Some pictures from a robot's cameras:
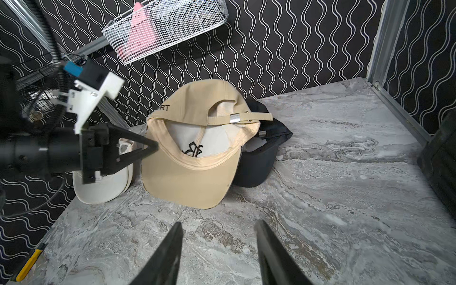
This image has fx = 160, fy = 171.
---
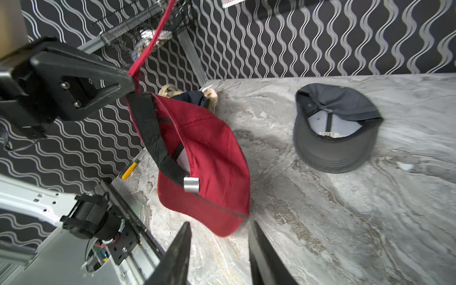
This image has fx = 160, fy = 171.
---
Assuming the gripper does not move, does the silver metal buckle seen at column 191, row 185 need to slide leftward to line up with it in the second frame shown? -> no
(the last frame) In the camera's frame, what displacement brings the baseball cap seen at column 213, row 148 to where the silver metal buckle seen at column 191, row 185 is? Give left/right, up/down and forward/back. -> 0.031 m to the left; 0.050 m down; 0.021 m back
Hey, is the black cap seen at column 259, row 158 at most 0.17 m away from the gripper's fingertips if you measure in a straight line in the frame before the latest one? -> no
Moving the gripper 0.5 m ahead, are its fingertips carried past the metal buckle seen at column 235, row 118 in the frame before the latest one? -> yes
